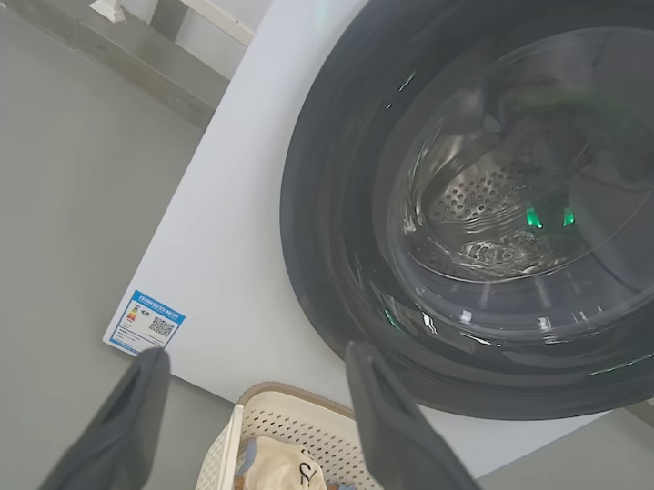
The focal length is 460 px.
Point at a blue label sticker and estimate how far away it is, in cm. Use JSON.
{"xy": [146, 326], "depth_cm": 53.0}
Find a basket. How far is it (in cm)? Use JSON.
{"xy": [280, 413], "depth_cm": 54.5}
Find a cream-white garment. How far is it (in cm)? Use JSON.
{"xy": [284, 485], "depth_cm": 46.5}
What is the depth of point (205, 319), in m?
0.511
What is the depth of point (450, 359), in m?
0.462
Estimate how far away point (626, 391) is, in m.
0.445
